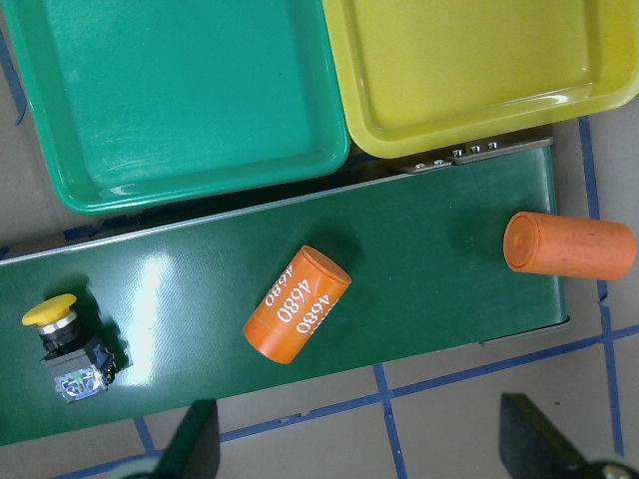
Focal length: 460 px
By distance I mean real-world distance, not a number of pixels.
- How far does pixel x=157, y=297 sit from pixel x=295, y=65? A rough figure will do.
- approx 23 cm
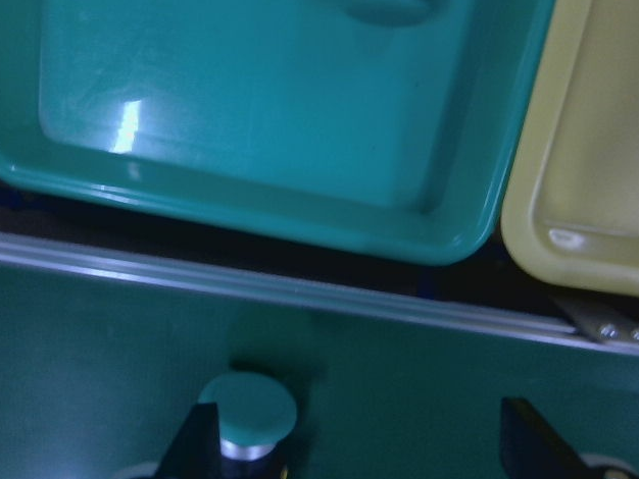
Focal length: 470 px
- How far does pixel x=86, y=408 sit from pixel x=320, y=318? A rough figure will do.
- approx 11 cm
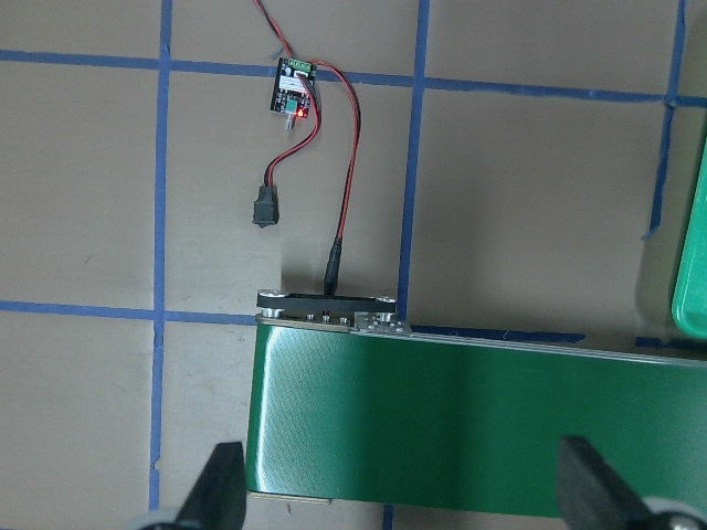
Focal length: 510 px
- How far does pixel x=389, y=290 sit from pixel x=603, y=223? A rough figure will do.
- approx 22 cm
